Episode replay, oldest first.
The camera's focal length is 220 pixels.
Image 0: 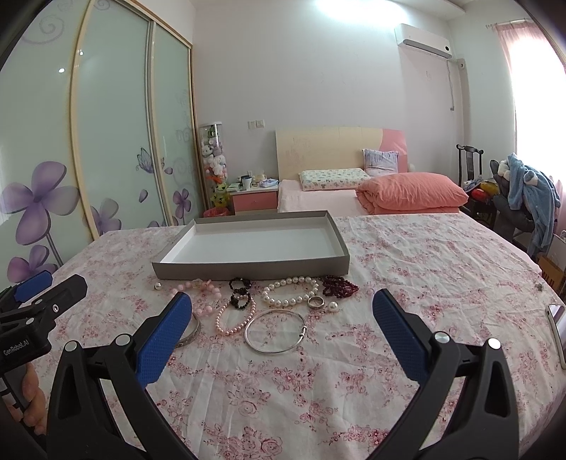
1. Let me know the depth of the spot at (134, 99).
Its depth is about 1090 mm.
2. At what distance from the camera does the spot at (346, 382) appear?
The depth is 165 mm.
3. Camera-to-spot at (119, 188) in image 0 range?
Roughly 1069 mm from the viewpoint.
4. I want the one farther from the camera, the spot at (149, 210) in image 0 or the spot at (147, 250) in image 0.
The spot at (149, 210) in image 0 is more distant.
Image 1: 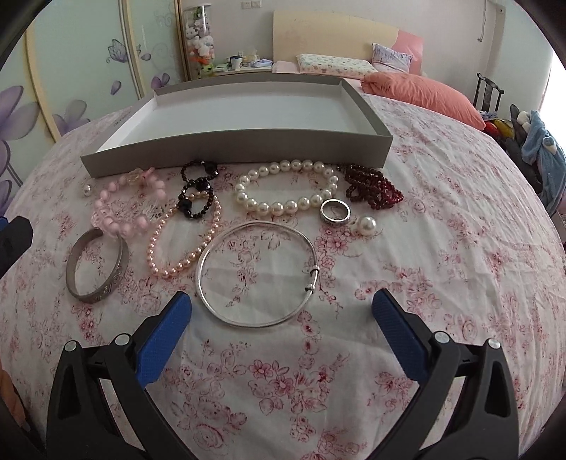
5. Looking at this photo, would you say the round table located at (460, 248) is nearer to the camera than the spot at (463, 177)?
Yes
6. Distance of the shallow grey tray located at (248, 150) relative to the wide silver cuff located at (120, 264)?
roughly 135 mm
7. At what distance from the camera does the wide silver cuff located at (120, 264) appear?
Estimated at 125 mm.
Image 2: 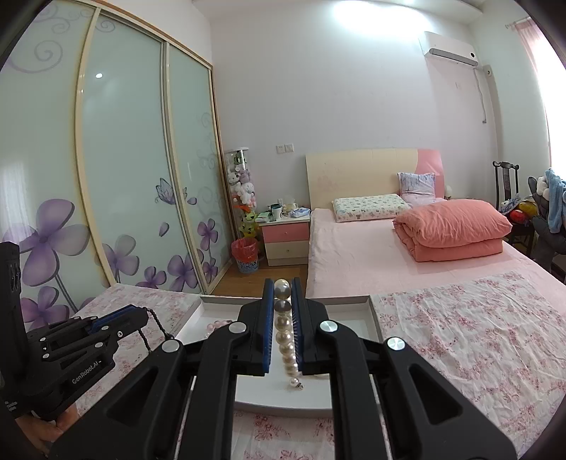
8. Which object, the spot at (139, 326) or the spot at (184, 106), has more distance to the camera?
It would be the spot at (184, 106).
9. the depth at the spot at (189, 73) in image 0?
It's about 1832 mm away.
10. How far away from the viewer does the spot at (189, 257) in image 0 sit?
About 411 mm from the camera.
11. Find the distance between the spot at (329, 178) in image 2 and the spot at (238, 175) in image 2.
I get 896 mm.
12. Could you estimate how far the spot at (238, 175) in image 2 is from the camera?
I'd estimate 2082 mm.
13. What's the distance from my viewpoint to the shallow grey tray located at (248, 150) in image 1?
Its depth is about 173 mm.
